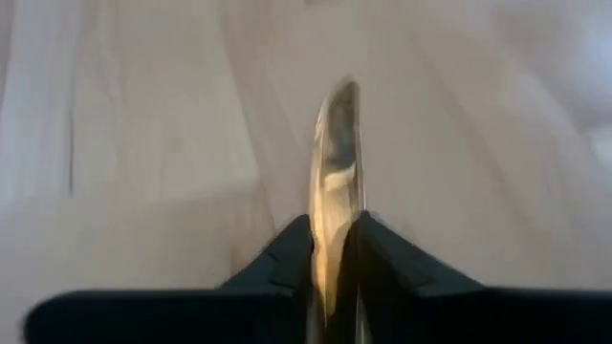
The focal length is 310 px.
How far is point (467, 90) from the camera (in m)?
0.13
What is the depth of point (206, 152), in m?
0.11
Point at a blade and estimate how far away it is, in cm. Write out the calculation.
Position in the image: (337, 187)
Endpoints: (310, 202), (362, 202)
Span in the image = 362 - 310 = 52 px
Actual span ≈ 1.8 cm
Depth = focal length * actual span / span in the image = 310 * 1.8 / 52 = 10.7 cm
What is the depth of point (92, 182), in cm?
10.4
